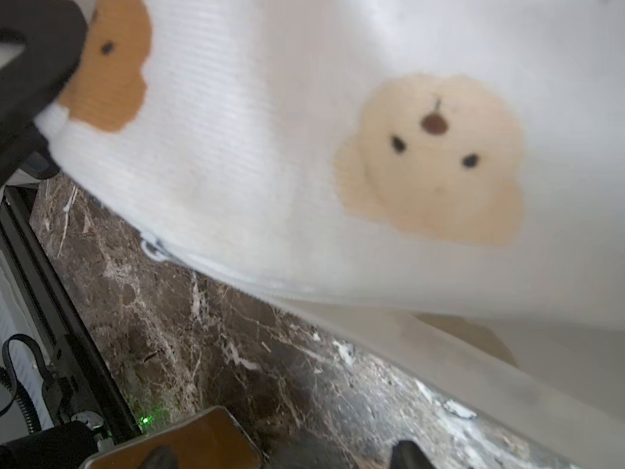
> please estimate depth for the point at [425, 167]
Report lengths in mm.
73
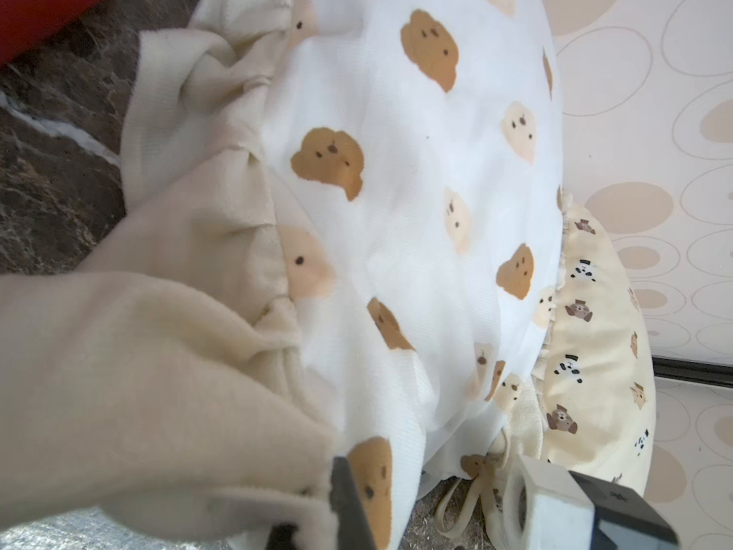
> please estimate depth for the point at [420, 275]
Report lengths in mm.
190
